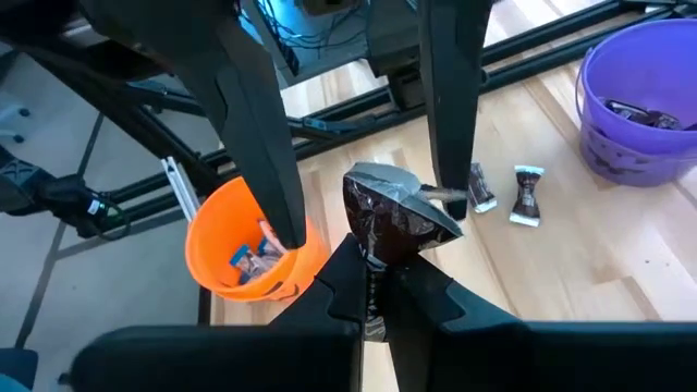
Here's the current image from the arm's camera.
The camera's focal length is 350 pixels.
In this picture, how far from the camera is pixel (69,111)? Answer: Approx. 2876 mm
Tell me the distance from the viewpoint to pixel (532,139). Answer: Approx. 463 mm
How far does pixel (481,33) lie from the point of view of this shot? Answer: Approx. 81 mm
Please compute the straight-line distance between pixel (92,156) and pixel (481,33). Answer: Approx. 2884 mm
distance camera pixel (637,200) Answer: Approx. 384 mm
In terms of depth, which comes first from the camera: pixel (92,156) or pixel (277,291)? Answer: Pixel (277,291)
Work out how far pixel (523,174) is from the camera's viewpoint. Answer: Approx. 420 mm
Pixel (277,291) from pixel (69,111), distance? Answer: Approx. 3408 mm
